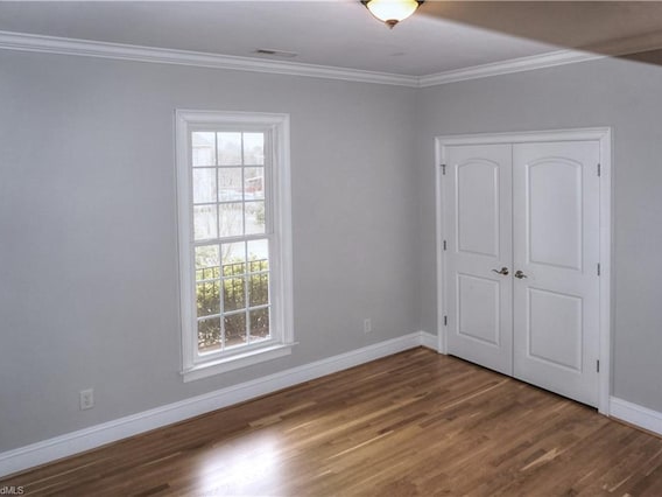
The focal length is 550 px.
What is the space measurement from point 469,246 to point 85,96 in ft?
11.0

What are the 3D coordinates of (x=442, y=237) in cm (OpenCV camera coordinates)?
(107, -11, 527)

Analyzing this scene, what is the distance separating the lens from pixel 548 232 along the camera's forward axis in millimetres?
4337

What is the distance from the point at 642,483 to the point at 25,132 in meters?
4.23

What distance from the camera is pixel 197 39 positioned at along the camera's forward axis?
350 centimetres

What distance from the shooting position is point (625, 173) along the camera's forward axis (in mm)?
3761

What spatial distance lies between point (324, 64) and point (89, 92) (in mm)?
1811

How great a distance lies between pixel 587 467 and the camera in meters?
3.33

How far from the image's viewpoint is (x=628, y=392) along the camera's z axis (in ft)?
12.6

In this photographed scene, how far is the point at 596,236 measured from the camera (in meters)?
3.99

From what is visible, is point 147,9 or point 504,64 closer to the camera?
point 147,9

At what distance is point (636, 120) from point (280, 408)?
3.29 meters

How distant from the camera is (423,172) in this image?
211 inches

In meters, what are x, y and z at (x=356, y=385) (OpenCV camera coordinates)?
(0.21, 1.17, 4.68)

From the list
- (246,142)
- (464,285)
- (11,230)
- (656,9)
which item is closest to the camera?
(656,9)

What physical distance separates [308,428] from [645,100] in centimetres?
321

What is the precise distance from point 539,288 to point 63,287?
11.6ft

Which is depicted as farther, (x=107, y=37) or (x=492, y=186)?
(x=492, y=186)

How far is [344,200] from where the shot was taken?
4.90 meters

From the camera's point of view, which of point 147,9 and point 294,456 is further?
point 294,456

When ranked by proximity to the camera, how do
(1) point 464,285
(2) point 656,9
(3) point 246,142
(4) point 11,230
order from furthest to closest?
(1) point 464,285
(3) point 246,142
(4) point 11,230
(2) point 656,9

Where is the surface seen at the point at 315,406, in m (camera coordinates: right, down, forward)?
(-0.12, 1.23, 4.29)

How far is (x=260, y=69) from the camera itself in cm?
427
